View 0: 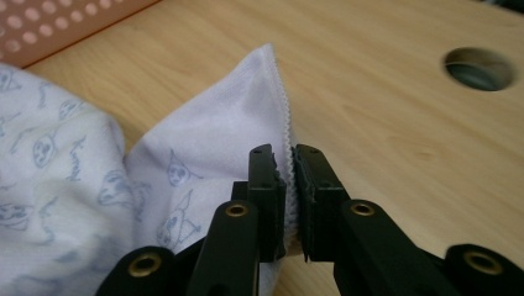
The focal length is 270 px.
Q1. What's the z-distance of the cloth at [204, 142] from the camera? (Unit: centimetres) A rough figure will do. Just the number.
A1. 16

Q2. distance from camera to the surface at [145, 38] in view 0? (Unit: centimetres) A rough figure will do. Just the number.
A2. 27

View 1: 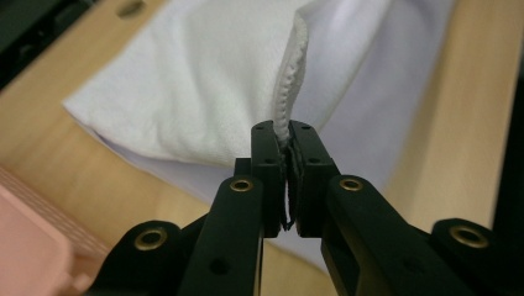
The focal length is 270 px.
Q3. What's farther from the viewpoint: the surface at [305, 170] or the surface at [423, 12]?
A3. surface at [423, 12]

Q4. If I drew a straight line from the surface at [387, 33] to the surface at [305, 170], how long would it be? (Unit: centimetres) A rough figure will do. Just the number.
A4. 29

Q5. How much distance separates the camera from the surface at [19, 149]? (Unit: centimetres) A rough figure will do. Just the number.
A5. 33

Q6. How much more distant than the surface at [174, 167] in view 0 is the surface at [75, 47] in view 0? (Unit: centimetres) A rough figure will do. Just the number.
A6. 10

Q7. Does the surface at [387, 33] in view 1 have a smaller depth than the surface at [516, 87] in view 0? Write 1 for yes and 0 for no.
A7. 0

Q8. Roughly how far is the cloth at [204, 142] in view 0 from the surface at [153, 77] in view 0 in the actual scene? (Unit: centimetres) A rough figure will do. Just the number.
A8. 11

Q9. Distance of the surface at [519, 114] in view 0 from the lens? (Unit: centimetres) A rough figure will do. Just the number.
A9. 18

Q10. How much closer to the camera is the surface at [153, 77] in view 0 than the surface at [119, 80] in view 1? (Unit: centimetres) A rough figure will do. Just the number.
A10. 10

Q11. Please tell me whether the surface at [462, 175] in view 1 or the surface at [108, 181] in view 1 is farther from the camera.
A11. surface at [108, 181] in view 1

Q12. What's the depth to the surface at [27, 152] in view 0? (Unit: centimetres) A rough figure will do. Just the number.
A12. 18

